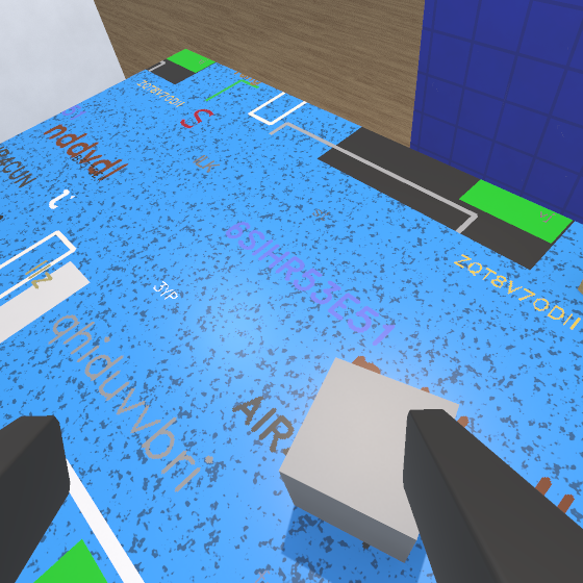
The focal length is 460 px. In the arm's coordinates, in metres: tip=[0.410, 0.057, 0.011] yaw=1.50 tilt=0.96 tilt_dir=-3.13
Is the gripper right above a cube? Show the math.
Cube: at (358, 456)
Spot straight below the gripper: (286, 531)
Offset right in the picture ≈ 0.024 m
Offset up in the picture ≈ 0.011 m
Picture right, in the arm's axes = (cos(yaw), sin(yaw)) = (cos(1.50), sin(1.50)) = (0.071, 0.997)
Picture up, in the arm's axes = (-sin(yaw), cos(yaw)) = (-0.997, 0.071)
Move = offset right × picture right + offset up × picture up = 0.024 × (0.071, 0.997) + 0.011 × (-0.997, 0.071) = (-0.009, 0.025) m
Goal = tip + move = (0.410, 0.057) + (-0.009, 0.025) = (0.401, 0.082) m
Length of the move = √((-0.009)² + 0.025²) = 0.027 m
Lined up (within 0.02 m)? 0.027 ≥ 0.02, so no
